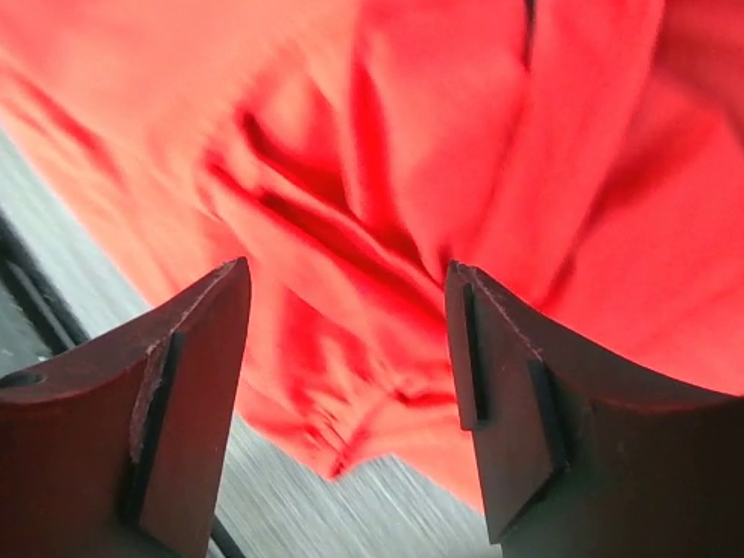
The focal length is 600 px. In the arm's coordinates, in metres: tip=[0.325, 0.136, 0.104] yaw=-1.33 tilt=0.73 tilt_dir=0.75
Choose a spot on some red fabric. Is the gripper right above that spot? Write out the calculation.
Red fabric: at (251, 49)
Going straight down, the gripper lands at: (423, 220)
Gap right in the picture ≈ -0.064 m
Gap up in the picture ≈ 0.057 m
Picture right, in the arm's axes = (cos(yaw), sin(yaw)) = (cos(-1.33), sin(-1.33)) = (0.238, -0.971)
Picture up, in the arm's axes = (-sin(yaw), cos(yaw)) = (0.971, 0.238)
Move = gap right * picture right + gap up * picture up = -0.064 * (0.238, -0.971) + 0.057 * (0.971, 0.238) = (0.040, 0.076) m
New position = tip + move = (0.325, 0.136) + (0.040, 0.076) = (0.365, 0.212) m
Distance to move = sqrt(0.040^2 + 0.076^2) = 0.086 m
Lined up (within 0.02 m)? 0.086 >= 0.02, so no
